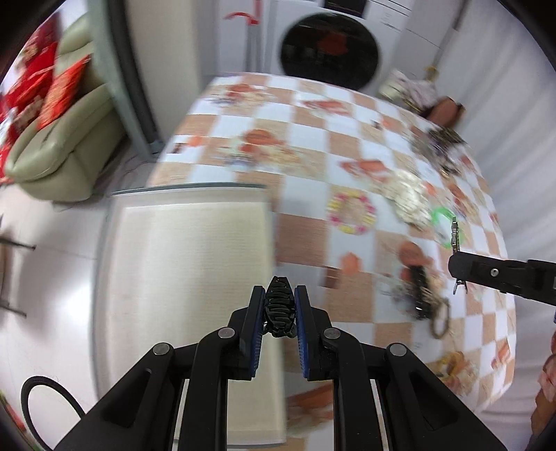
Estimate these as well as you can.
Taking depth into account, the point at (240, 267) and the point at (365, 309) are 15.9 cm apart.
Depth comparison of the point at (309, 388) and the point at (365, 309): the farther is the point at (365, 309).
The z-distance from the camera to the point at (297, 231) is 26.8 cm.
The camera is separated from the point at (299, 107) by 37.1 cm.
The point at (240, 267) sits 23.8 cm from the camera.
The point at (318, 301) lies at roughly 23.6 cm from the camera.
